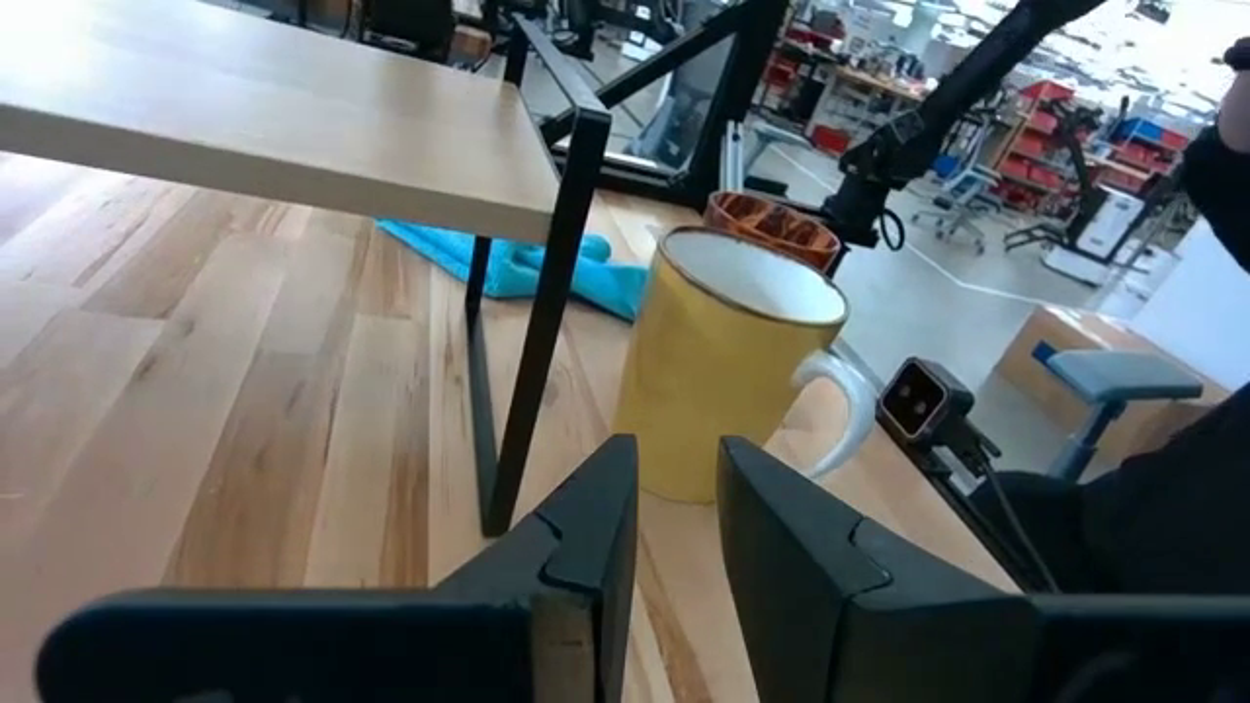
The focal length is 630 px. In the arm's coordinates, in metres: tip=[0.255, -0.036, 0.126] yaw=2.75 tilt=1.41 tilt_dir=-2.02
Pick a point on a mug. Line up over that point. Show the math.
Mug: pixel (723, 372)
Where the gripper would land: below the image
Gap right in the image ≈ 0.050 m
Gap up in the image ≈ 0.153 m
Image right, in the arm's axes = (cos(yaw), sin(yaw)) = (cos(2.75), sin(2.75)) = (-0.924, 0.382)
Image up, in the arm's axes = (-sin(yaw), cos(yaw)) = (-0.382, -0.924)
Move = gap right · image right + gap up · image up = 0.050 · (-0.924, 0.382) + 0.153 · (-0.382, -0.924) = (-0.105, -0.122) m
New position = tip + move = (0.255, -0.036) + (-0.105, -0.122) = (0.150, -0.158) m
Length of the move = √((-0.105)² + (-0.122)²) = 0.161 m
Already lined up (within 0.02 m)? 0.161 ≥ 0.02, so no
